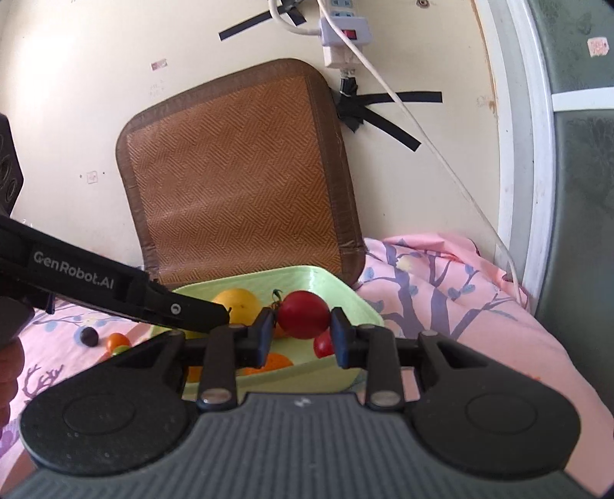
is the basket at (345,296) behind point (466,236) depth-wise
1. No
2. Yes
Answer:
1
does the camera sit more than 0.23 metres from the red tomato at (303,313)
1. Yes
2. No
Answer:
2
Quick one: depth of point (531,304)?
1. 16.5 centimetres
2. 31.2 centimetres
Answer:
2
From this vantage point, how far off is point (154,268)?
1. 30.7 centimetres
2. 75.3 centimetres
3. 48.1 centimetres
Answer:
3
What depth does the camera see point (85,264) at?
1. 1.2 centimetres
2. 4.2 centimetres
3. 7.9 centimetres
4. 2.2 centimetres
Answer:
3
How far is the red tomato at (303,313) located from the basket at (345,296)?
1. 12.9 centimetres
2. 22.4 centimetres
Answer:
1
